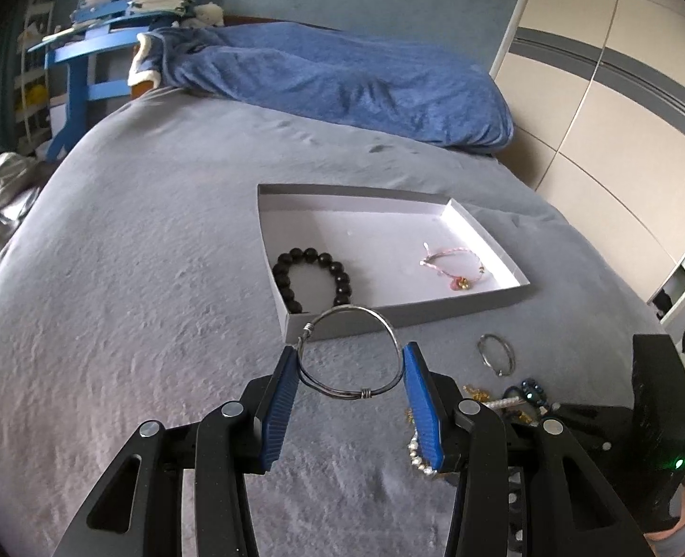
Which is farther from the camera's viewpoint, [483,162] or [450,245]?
[483,162]

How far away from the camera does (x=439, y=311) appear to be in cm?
25.5

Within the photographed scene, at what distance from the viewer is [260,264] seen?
26.7 centimetres

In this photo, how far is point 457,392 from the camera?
0.084 meters

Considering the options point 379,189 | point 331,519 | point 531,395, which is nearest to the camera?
point 331,519

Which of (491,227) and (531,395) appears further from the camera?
(491,227)

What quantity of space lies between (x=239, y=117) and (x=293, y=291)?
0.574 metres

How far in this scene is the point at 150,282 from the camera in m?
0.214

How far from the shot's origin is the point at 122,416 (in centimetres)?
13.4

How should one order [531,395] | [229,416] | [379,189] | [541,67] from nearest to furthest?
[229,416] < [531,395] < [379,189] < [541,67]

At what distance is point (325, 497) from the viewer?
139 millimetres

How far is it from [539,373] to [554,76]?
1.794 metres

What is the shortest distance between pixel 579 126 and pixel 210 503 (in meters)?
1.753

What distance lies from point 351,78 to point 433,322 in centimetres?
87.0

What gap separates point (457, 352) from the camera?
24.7 cm

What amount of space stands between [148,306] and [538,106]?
6.375ft

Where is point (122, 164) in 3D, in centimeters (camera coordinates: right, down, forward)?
(-33.8, -17.5, 32.8)

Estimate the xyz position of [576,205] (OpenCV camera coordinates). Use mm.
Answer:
(1167, -373, 1078)

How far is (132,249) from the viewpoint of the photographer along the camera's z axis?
231 mm

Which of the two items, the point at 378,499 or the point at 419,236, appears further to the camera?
the point at 419,236

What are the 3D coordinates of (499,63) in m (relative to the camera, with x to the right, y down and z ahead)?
(1.075, -1.514, 1.402)

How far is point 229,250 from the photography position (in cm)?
26.9

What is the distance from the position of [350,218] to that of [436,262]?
12.1 cm
